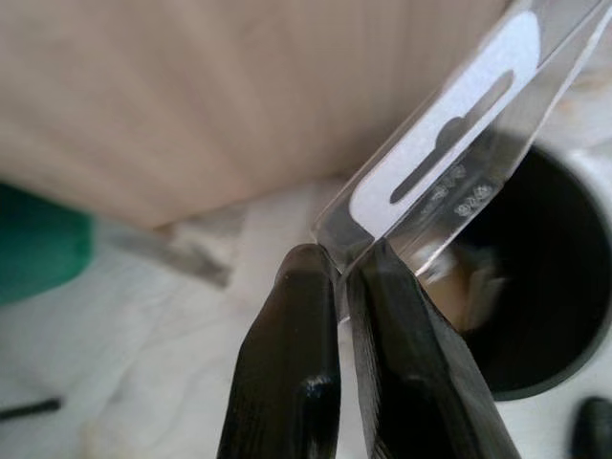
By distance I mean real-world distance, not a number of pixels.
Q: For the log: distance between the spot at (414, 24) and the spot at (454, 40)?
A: Straight-line distance, the spot at (414, 24) to the spot at (454, 40): 7.2cm.
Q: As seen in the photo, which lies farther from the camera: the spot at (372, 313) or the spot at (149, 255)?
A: Depth comparison of the spot at (372, 313) and the spot at (149, 255): the farther is the spot at (149, 255).
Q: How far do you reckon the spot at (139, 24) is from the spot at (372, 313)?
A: Taking depth into account, the spot at (139, 24) and the spot at (372, 313) are 32.9cm apart.
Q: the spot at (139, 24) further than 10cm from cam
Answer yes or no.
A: yes
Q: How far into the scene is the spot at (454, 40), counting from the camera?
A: The picture puts the spot at (454, 40) at a depth of 43.7cm.
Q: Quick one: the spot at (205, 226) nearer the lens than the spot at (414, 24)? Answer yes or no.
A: no
